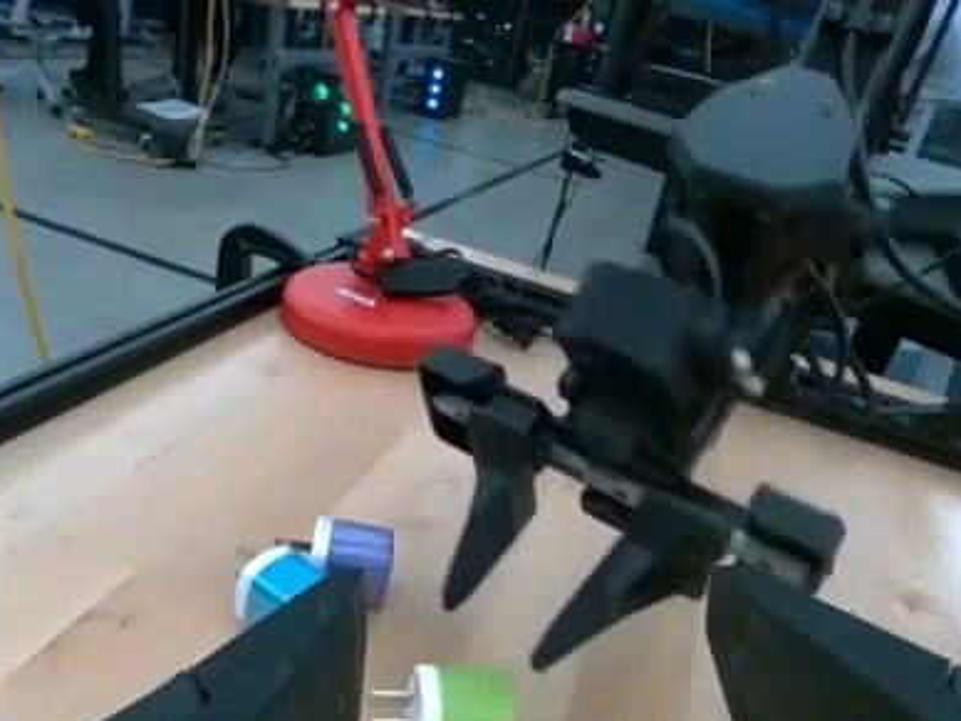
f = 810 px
The gap between the jaw tips and the pale purple plug cube at (357, 551) is about 235 mm.
